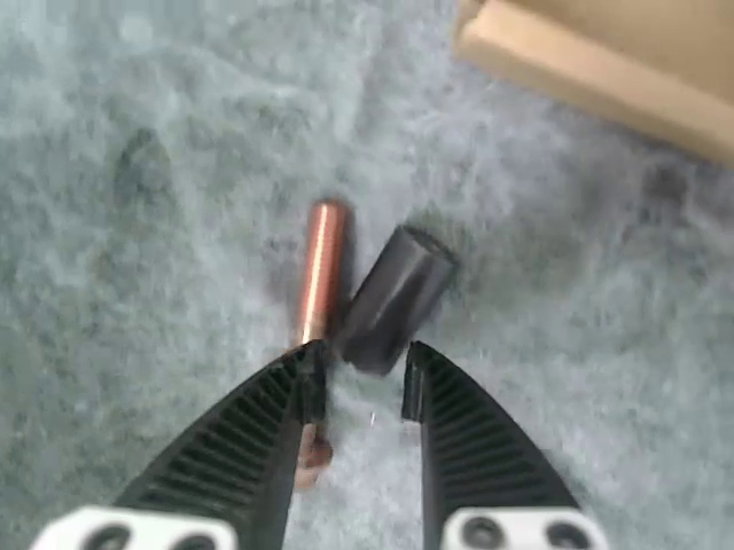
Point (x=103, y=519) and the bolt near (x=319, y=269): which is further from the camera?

bolt near (x=319, y=269)

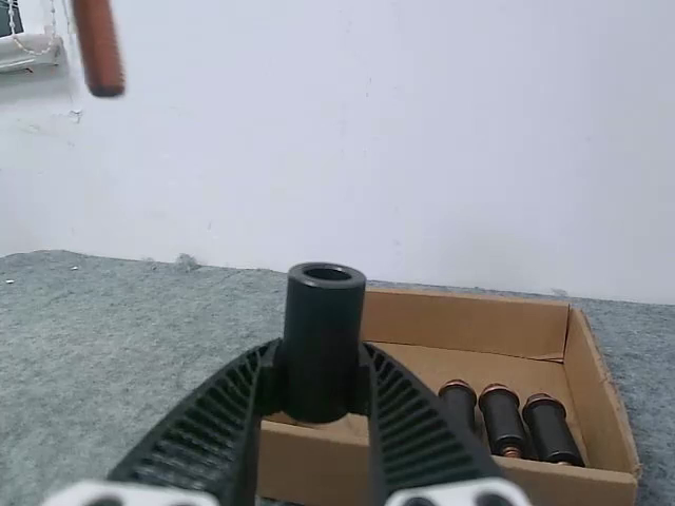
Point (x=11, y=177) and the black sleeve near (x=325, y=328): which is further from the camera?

point (x=11, y=177)

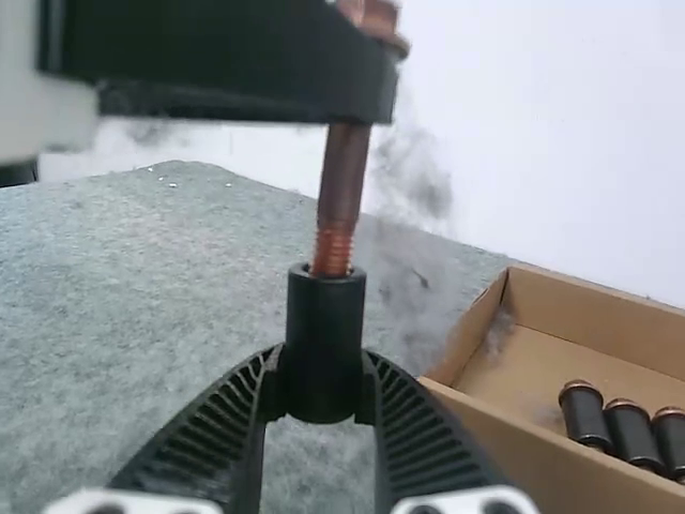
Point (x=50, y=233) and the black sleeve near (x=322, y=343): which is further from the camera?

point (x=50, y=233)

